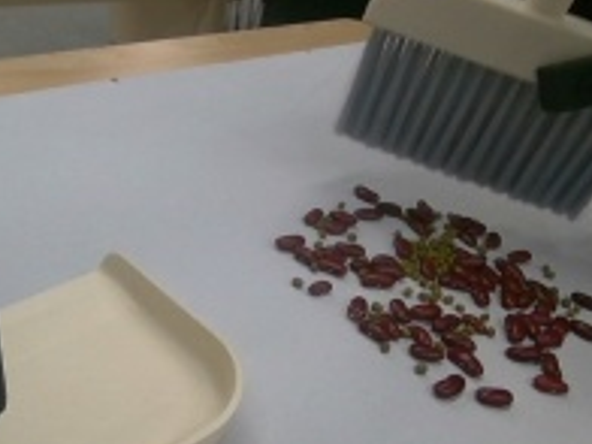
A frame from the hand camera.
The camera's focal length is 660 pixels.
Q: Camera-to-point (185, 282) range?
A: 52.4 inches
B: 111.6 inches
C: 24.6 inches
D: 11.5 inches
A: D
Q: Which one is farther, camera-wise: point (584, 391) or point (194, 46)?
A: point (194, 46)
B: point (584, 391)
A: A
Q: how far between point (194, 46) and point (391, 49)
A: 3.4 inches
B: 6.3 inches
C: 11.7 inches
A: C
